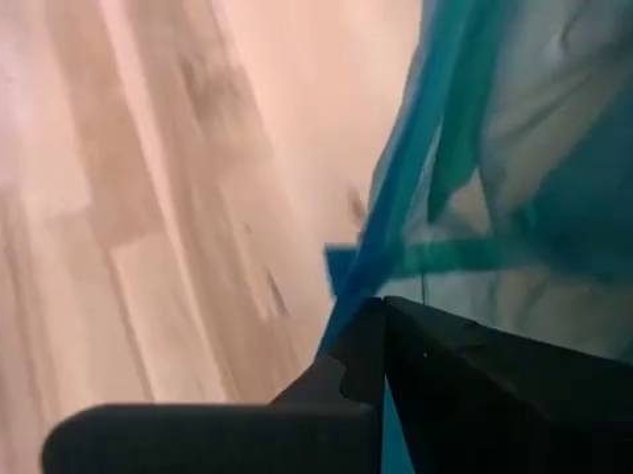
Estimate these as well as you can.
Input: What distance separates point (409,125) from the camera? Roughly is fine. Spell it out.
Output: Two hundred seventy millimetres
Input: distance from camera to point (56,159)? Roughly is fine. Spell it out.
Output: Three hundred twenty millimetres
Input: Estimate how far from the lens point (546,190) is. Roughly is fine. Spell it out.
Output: Two hundred fifty-one millimetres
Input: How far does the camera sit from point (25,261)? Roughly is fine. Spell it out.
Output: Three hundred eighteen millimetres
